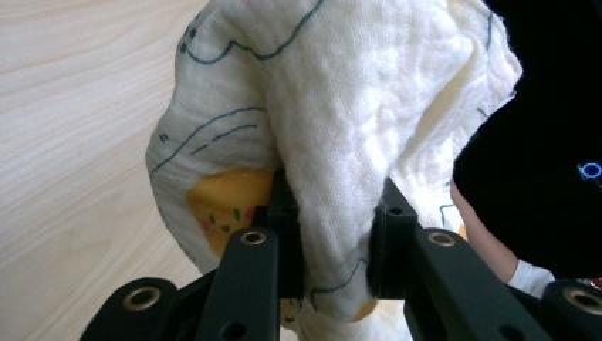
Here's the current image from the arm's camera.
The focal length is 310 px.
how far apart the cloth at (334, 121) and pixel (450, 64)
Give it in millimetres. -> 38
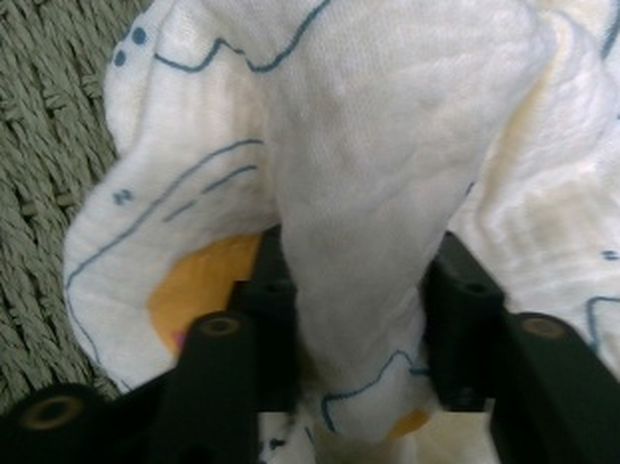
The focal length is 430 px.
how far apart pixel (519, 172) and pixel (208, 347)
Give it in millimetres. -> 72
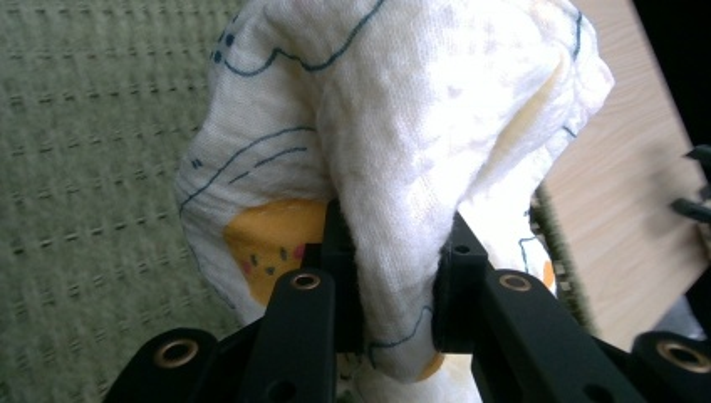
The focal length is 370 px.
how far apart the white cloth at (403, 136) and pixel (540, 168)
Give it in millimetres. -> 60
